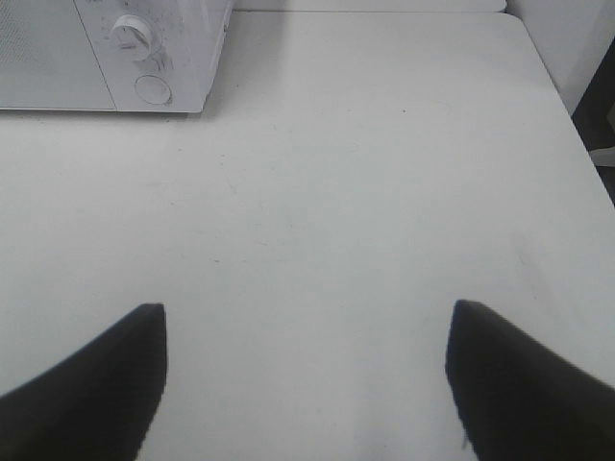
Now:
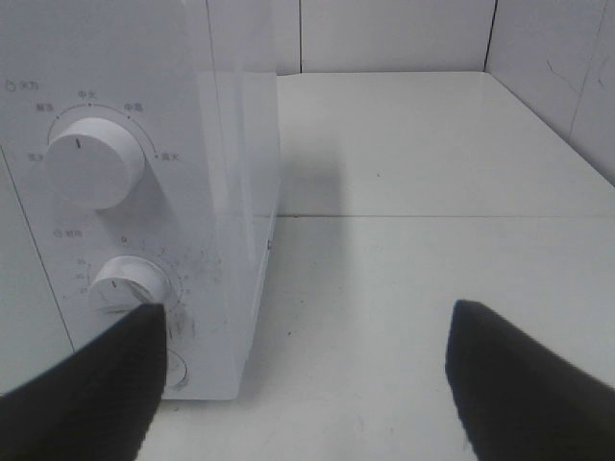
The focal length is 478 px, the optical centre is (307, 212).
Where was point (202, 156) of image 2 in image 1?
out of view
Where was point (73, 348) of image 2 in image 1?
[102, 74]
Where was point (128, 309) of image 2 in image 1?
[133, 46]
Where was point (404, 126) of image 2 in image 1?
out of view
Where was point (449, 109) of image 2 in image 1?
out of view
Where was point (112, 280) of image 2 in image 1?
[123, 27]
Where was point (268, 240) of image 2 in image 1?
[224, 25]
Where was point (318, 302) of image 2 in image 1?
[258, 68]
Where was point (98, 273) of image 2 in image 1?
[114, 24]
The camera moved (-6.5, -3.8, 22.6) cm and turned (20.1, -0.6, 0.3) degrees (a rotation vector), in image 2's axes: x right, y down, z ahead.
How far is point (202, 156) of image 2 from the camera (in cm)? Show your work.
Match in image 1: out of view, so can't triangulate
Estimated depth: about 21.7 cm
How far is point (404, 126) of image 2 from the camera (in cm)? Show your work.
Match in image 1: out of view, so can't triangulate
Estimated depth: about 77.9 cm
